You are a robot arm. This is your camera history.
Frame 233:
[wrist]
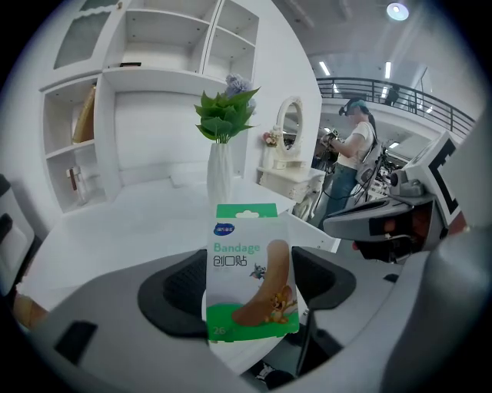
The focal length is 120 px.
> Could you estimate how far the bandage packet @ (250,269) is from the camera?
78mm
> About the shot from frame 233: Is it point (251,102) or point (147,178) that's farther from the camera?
point (147,178)
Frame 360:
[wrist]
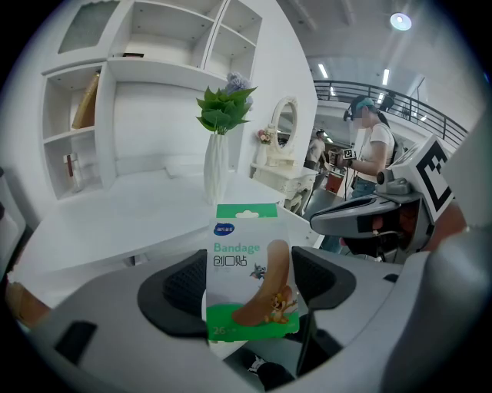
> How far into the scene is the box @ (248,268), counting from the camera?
79mm
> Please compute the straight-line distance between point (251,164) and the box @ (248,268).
1107mm
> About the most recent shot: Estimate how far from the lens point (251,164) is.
1127mm
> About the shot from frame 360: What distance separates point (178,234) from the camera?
230mm
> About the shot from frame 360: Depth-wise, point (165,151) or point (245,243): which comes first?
point (245,243)
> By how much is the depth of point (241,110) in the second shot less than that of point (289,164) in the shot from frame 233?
981mm
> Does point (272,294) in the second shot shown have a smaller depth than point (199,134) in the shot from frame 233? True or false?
true
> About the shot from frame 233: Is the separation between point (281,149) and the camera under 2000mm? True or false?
true
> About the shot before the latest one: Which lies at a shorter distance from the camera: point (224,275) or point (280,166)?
point (224,275)
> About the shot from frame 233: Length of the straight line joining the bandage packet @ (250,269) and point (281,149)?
1285mm
